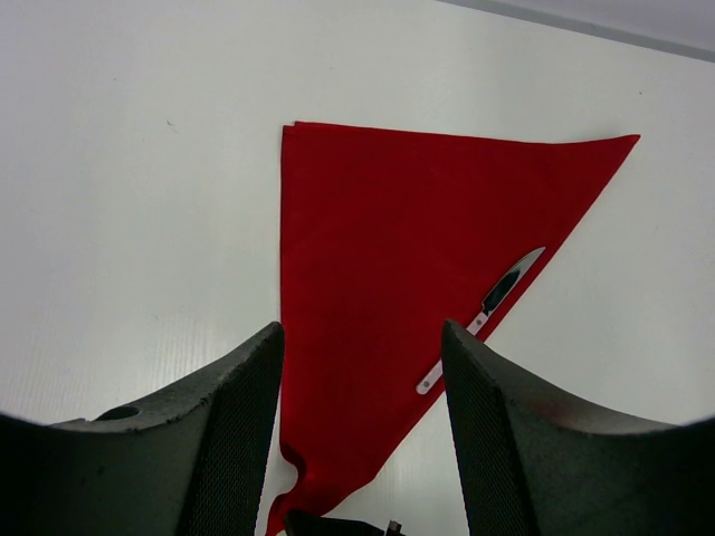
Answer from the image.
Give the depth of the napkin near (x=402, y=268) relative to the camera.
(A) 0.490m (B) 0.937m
A
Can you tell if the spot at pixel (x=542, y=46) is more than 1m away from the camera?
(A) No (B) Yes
A
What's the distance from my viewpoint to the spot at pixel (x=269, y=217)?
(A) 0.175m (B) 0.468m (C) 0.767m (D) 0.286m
B
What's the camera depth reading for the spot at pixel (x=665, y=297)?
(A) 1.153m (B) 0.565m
B
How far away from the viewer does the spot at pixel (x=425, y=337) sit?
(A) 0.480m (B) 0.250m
A
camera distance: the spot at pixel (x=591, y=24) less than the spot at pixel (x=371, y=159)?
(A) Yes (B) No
B
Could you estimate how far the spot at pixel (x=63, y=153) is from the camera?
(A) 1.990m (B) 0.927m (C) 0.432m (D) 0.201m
C
